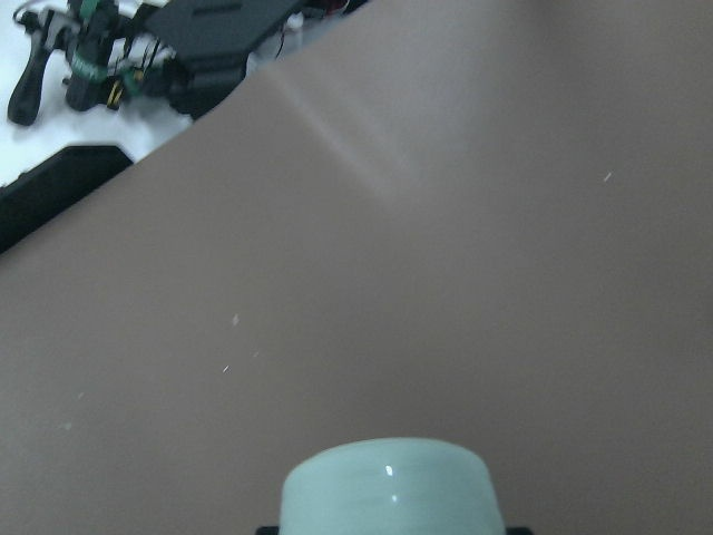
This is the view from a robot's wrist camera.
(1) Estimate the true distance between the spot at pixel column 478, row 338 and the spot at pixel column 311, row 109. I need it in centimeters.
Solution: Approx. 28.1 cm.
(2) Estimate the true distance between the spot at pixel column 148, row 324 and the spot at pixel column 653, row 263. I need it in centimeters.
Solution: Approx. 43.9 cm.
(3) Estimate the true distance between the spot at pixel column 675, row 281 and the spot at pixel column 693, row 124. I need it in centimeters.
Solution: Approx. 15.6 cm.
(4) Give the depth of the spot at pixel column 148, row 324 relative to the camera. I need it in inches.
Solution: Approx. 18.4 in.
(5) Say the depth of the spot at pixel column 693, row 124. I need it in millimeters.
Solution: Approx. 468 mm.
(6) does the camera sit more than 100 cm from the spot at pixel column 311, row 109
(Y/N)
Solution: N.
